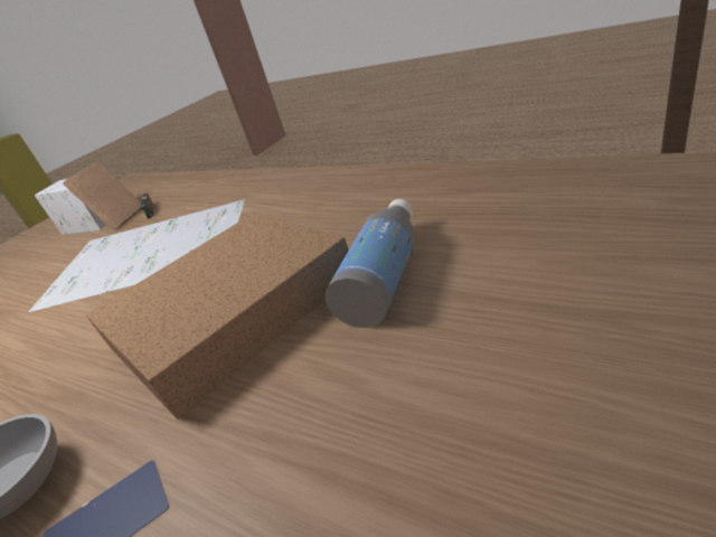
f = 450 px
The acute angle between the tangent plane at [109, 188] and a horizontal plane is 65 degrees.
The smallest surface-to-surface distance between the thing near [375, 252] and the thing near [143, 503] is 0.194 meters.
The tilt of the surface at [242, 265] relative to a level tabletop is 0 degrees.
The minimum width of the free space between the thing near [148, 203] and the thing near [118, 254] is 0.030 meters.
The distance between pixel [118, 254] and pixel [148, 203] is 0.153 meters.
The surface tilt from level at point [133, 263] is 0 degrees.
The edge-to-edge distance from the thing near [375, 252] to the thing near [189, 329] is 0.006 meters.
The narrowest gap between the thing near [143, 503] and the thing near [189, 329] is 0.039 meters.
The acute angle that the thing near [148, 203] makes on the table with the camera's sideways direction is 70 degrees.
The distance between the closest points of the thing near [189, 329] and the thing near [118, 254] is 0.026 meters.
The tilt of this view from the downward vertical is 57 degrees.
